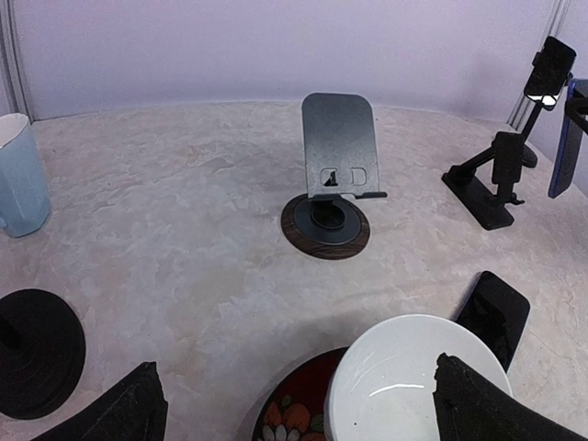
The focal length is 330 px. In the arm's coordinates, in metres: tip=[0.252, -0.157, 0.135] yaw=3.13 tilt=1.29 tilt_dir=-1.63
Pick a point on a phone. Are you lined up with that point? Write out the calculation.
Phone: pixel (494, 311)
Spot straight below the gripper: (268, 440)
Error right in the image ≈ 0.216 m
Error up in the image ≈ 0.103 m
Image right, in the arm's axes = (cos(yaw), sin(yaw)) = (cos(3.13), sin(3.13)) = (-1.000, 0.012)
Image up, in the arm's axes = (-sin(yaw), cos(yaw)) = (-0.012, -1.000)
Move = error right × image right + error up × image up = 0.216 × (-1.000, 0.012) + 0.103 × (-0.012, -1.000) = (-0.217, -0.100) m
Target = tip + move = (0.252, -0.157) + (-0.217, -0.100) = (0.035, -0.257) m
Distance to move = √((-0.217)² + (-0.100)²) = 0.239 m
Lined up (within 0.02 m)? 0.239 ≥ 0.02, so no
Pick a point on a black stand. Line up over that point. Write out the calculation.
Black stand: pixel (41, 333)
Spot straight below the gripper: (268, 440)
Error right in the image ≈ -0.183 m
Error up in the image ≈ 0.046 m
Image right, in the arm's axes = (cos(yaw), sin(yaw)) = (cos(3.13), sin(3.13)) = (-1.000, 0.012)
Image up, in the arm's axes = (-sin(yaw), cos(yaw)) = (-0.012, -1.000)
Move = error right × image right + error up × image up = -0.183 × (-1.000, 0.012) + 0.046 × (-0.012, -1.000) = (0.182, -0.048) m
Target = tip + move = (0.252, -0.157) + (0.182, -0.048) = (0.434, -0.205) m
Distance to move = √(0.182² + (-0.048)²) = 0.188 m
Lined up to begin with (within 0.02 m)? 0.188 ≥ 0.02, so no
